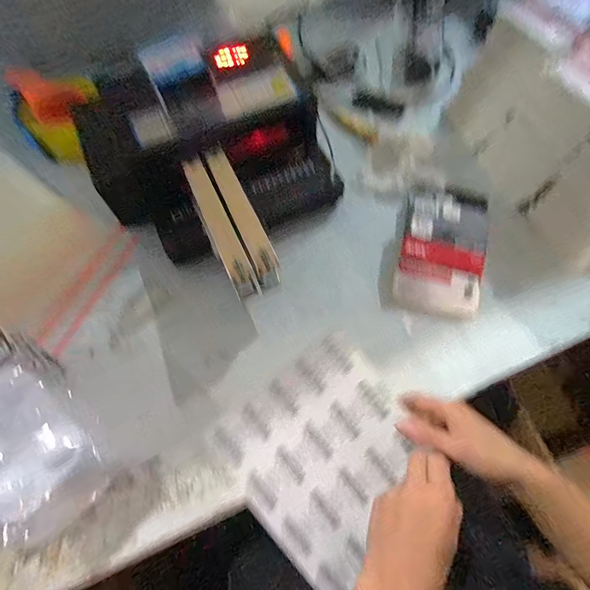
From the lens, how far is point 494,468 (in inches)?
12.84

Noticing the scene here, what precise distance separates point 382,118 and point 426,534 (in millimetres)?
574

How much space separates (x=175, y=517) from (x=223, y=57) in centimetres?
57.2

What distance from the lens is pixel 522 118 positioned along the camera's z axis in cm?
49.5

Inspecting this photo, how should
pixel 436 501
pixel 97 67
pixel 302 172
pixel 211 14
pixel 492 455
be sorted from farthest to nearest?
pixel 211 14, pixel 97 67, pixel 302 172, pixel 492 455, pixel 436 501

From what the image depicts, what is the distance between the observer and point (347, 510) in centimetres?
40.3

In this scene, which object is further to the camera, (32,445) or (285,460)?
(285,460)

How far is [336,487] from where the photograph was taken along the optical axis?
40.7cm

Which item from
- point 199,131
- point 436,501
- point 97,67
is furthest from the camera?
point 97,67

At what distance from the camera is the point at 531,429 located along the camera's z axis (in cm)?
50.1

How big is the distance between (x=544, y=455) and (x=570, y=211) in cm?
32.3

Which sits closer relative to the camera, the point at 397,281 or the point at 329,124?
the point at 397,281

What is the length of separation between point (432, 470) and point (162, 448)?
0.28 m

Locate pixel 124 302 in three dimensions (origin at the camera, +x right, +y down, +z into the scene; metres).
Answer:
(-0.226, 0.010, 0.490)

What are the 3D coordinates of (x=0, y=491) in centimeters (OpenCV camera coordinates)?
(-24.6, 16.4, 31.0)

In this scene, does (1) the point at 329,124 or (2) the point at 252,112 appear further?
(1) the point at 329,124

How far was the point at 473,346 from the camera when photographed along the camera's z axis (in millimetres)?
469

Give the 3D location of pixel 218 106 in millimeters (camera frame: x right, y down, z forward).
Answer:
(-97, -237, 468)

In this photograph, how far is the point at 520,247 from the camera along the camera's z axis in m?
0.56

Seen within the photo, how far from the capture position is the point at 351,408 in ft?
1.32

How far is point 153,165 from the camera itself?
18.37 inches

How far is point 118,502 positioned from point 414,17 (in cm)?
89.7

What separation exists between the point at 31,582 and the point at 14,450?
0.16m
